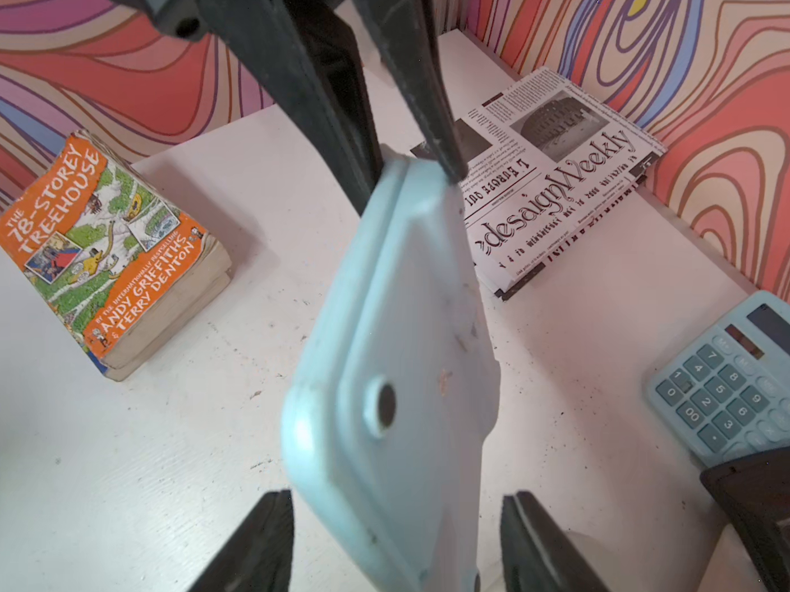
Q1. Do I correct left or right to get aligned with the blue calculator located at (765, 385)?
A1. right

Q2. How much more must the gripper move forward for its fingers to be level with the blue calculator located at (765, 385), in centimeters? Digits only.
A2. 20.2

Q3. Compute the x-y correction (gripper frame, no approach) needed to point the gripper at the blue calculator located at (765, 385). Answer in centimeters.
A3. right by 31.2, down by 12.1

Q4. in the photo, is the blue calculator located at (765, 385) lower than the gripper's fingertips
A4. no

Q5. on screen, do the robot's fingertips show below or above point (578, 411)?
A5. below

